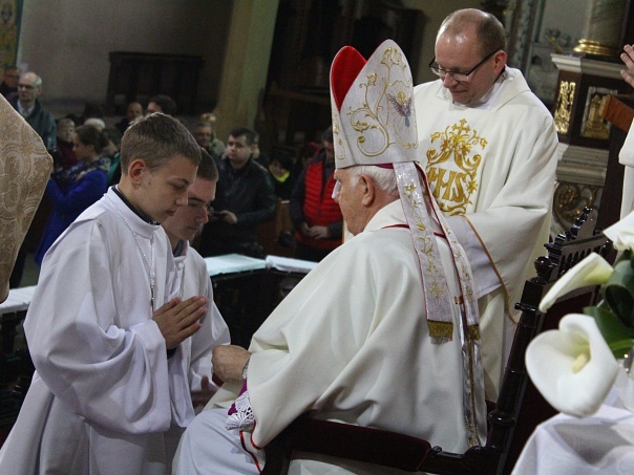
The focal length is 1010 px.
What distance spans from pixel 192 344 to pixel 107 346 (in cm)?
61

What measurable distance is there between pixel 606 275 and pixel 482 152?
232 cm

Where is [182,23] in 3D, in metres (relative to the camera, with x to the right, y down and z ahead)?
(-1.69, -2.68, 12.59)

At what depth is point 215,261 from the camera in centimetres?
584

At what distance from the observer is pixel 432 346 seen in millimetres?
2728

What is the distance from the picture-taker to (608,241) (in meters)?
2.95

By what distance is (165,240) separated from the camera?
324cm

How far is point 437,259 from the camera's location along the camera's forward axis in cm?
278

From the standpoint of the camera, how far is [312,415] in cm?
269

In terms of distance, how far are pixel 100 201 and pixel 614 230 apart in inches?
73.5

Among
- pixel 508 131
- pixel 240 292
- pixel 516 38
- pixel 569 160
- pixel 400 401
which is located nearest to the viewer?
pixel 400 401

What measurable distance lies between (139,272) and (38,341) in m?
0.37

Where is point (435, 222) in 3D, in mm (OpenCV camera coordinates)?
(343, -43, 2925)

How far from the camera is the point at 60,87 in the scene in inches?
446

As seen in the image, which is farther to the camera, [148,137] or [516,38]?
[516,38]

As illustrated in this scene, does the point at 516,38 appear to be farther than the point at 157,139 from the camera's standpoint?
Yes

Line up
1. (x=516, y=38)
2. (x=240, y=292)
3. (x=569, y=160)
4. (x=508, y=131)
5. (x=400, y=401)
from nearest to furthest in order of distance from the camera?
(x=400, y=401) < (x=508, y=131) < (x=240, y=292) < (x=569, y=160) < (x=516, y=38)

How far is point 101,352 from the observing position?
2.90 m

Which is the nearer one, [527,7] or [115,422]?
[115,422]

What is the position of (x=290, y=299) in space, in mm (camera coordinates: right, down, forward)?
(-77, 179, 2908)

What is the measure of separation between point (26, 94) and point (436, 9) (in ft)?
21.2

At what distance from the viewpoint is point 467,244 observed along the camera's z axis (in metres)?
3.59

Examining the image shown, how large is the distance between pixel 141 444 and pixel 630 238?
1886 millimetres
